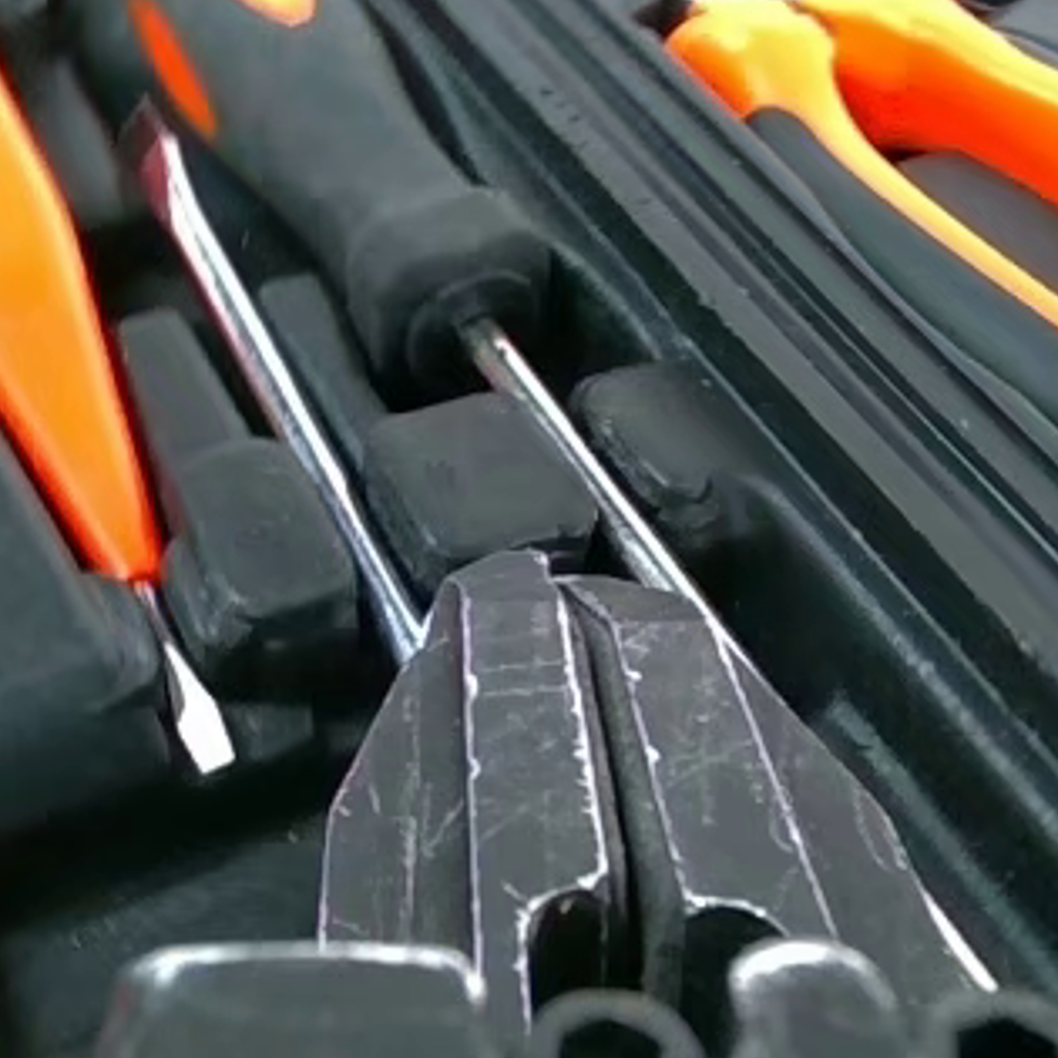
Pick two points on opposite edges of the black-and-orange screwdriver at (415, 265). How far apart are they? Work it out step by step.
Physical span ≈ 2.2 cm
Opposite edges: (354, 317), (501, 195)
Span in the image = √((501 - 354)² + (317 - 195)²) = 191 px
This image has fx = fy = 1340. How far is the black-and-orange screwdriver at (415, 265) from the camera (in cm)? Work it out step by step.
Depth = focal length × physical span / span in the image = 1340 × 2.2 / 191 = 15.4 cm
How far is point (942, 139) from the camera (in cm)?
17.3
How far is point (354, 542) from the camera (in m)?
0.124
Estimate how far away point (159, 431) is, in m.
0.132
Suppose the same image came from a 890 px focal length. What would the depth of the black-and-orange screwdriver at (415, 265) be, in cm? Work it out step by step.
Depth = focal length × physical span / span in the image = 890 × 2.2 / 191 = 10.3 cm
